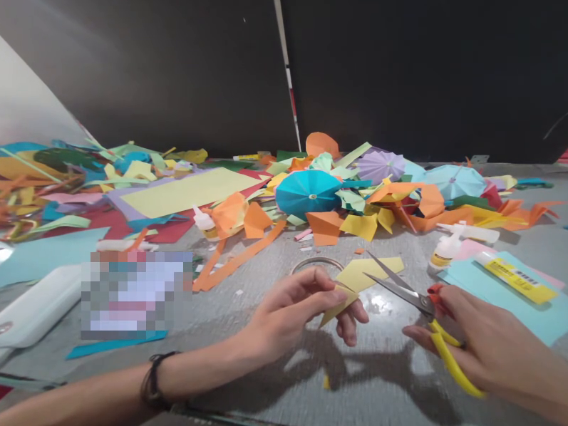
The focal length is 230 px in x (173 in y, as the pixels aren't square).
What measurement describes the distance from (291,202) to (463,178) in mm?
386

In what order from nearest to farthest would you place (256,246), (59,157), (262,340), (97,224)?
1. (262,340)
2. (256,246)
3. (97,224)
4. (59,157)

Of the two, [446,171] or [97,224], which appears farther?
[97,224]

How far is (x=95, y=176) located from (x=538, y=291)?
1031 mm

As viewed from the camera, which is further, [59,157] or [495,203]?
[59,157]

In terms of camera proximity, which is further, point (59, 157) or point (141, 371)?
point (59, 157)

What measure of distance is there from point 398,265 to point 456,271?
88mm

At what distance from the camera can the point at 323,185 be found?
0.450 metres

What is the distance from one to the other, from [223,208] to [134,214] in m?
0.294

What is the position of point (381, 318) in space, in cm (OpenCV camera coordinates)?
(12.5, 18.3, 27.0)

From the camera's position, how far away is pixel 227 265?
405mm

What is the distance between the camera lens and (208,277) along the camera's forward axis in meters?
0.386

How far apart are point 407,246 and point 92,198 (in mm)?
773

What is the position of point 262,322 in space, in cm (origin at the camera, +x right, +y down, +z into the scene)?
(-1.9, 12.8, 20.0)

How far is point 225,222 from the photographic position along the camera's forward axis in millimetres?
425

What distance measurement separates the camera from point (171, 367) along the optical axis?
0.210 m

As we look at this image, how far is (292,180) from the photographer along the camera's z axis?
45.9 cm

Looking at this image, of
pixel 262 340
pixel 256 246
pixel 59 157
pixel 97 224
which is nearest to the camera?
pixel 262 340

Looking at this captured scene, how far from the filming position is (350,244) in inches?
15.86

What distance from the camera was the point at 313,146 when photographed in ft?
2.301

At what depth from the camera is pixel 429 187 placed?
1.346ft

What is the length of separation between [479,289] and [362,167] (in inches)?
15.62

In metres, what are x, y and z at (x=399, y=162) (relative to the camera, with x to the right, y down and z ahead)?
(0.285, -0.168, 0.544)
